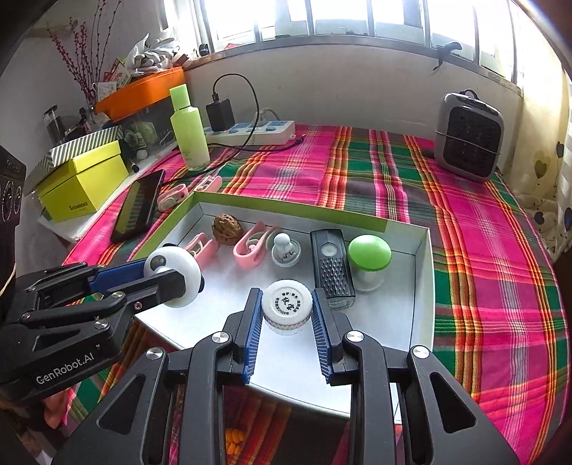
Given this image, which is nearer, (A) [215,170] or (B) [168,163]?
(A) [215,170]

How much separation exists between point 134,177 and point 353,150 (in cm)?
46.7

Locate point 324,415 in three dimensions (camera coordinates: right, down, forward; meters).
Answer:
(0.025, 0.110, 0.104)

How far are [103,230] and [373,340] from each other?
395 mm

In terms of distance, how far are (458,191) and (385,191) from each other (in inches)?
5.08

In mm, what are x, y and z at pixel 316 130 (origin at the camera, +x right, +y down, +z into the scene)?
(66, -224, 410)

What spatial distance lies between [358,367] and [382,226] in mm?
131

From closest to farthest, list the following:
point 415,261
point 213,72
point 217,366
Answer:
1. point 217,366
2. point 415,261
3. point 213,72

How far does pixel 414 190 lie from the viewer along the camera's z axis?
0.243m

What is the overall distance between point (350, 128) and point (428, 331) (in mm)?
423

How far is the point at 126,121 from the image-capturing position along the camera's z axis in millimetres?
404

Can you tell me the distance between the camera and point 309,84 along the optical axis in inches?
17.06

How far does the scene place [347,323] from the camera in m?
0.089

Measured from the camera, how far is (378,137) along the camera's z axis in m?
0.370

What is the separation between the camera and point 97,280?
106 mm

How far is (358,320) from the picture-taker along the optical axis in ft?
0.479

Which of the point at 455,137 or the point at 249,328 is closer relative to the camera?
the point at 249,328

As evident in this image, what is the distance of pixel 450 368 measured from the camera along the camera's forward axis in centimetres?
10.4

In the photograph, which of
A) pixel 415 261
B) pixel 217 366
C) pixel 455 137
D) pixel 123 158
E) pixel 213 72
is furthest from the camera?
pixel 213 72

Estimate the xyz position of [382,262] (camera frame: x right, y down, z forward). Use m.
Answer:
(0.068, 0.016, 0.142)

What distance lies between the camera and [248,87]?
0.472 m

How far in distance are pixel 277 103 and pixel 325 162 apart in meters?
0.307

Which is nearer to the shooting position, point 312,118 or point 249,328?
point 249,328
